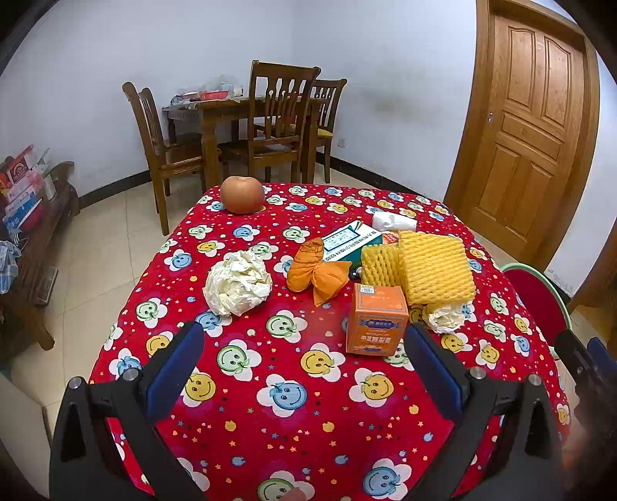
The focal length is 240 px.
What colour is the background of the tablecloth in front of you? Red
From where this photo was taken, how far away is the point @ (316, 272) in cm? 23.9
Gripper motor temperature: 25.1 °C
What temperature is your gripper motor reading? My gripper motor is reading 25.1 °C.
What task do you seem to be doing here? I seem to be about to pick up one of the objects on the table.
Distance of the table @ (270, 424) from the lens in cm? 14.3
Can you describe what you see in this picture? A black gripper is held over a table with a patterned cloth, on which sit crumpled paper, small boxes, yellow textured material and a round brownish object, with a dining table, chairs and a door in the background.
